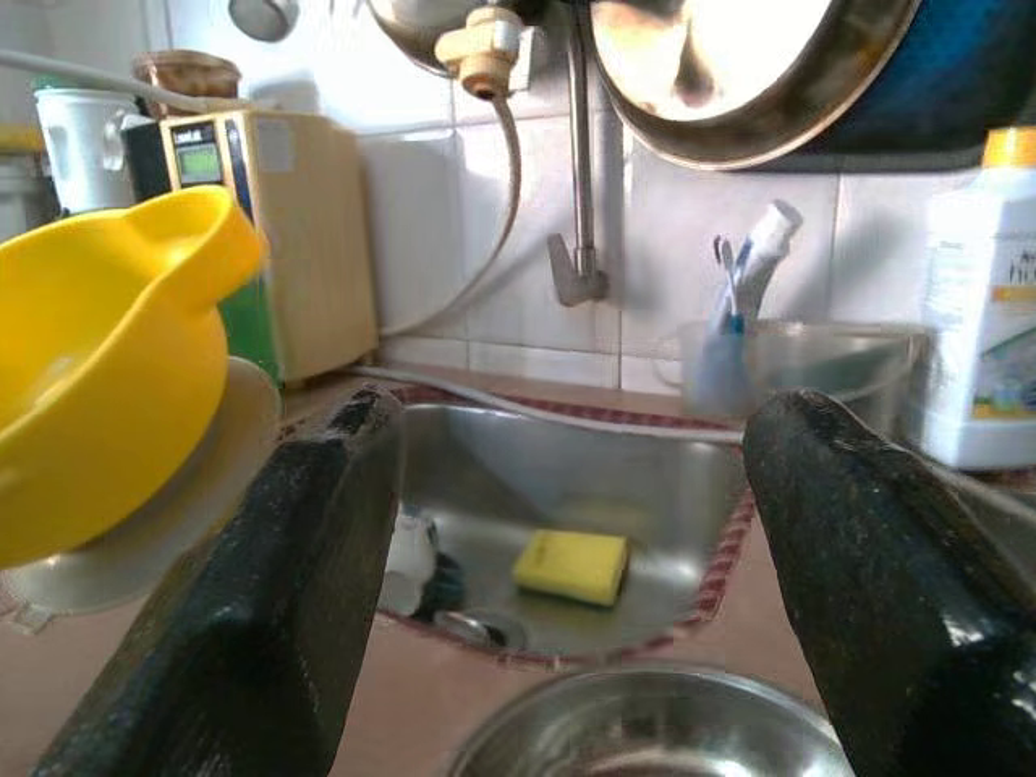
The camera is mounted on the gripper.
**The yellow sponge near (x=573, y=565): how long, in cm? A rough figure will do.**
~9cm.

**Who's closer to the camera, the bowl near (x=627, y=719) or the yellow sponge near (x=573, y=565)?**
The bowl.

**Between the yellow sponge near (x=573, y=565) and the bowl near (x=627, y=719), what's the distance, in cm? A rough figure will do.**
~37cm.

